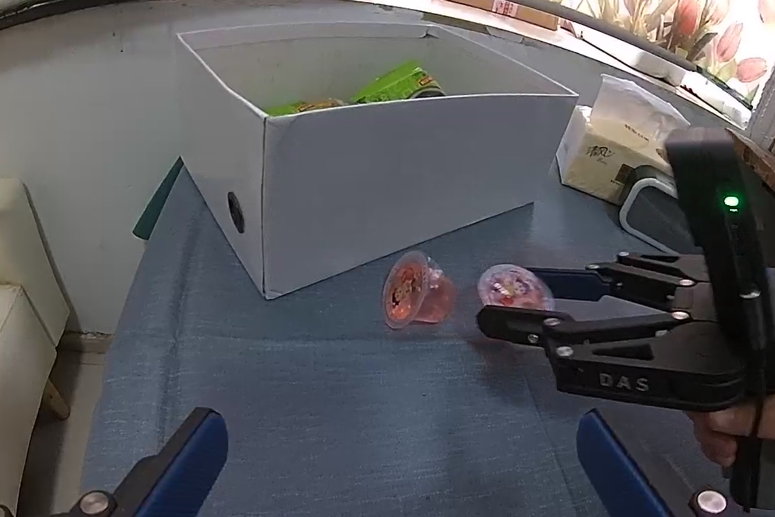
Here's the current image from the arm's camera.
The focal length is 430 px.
Edge to edge, how wide is the pink jelly cup at (418, 291)?

42 mm

Between the pink jelly cup at (418, 291) and the white box at (330, 190), how far is it?

76 mm

